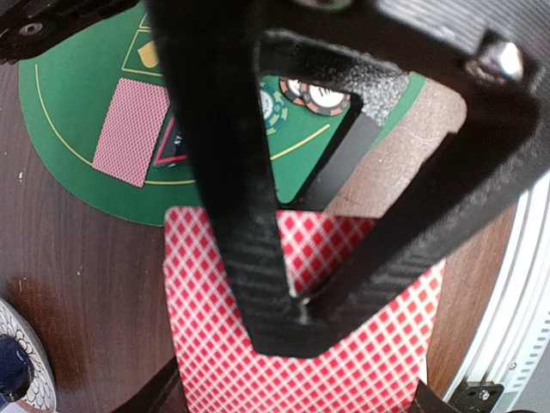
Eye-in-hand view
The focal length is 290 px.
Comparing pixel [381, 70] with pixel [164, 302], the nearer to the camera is pixel [381, 70].
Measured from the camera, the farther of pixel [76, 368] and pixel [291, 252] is pixel [76, 368].
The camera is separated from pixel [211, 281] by 6 cm.
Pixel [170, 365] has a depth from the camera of 7 cm.
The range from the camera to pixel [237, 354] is 6 cm.
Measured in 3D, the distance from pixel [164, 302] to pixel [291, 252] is 23 cm.
